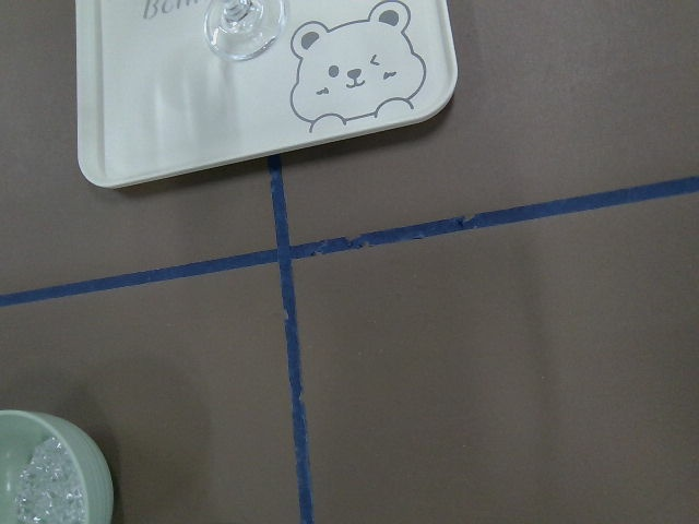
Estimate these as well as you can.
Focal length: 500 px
Estimate depth: the spot at pixel x=490, y=180.
(1) 0.200 m
(2) 0.344 m
(3) 0.591 m
(4) 0.117 m
(2)
Which is nearer to the camera, would you say: the spot at pixel x=26, y=479 or the spot at pixel x=662, y=304?
(1) the spot at pixel x=662, y=304
(2) the spot at pixel x=26, y=479
(1)
Please tell me the depth of the spot at pixel x=585, y=476 as seen from the camera.
(1) 0.306 m
(2) 0.581 m
(3) 0.161 m
(1)
how far away is the spot at pixel x=625, y=249 from the camera in this shot
(1) 0.318 m
(2) 0.694 m
(1)
So how far away from us is the spot at pixel x=340, y=320 in this picture?
(1) 0.946 m
(2) 0.581 m
(3) 0.219 m
(4) 0.357 m
(4)
the depth at the spot at pixel x=576, y=299?
(1) 0.180 m
(2) 0.100 m
(3) 0.321 m
(3)
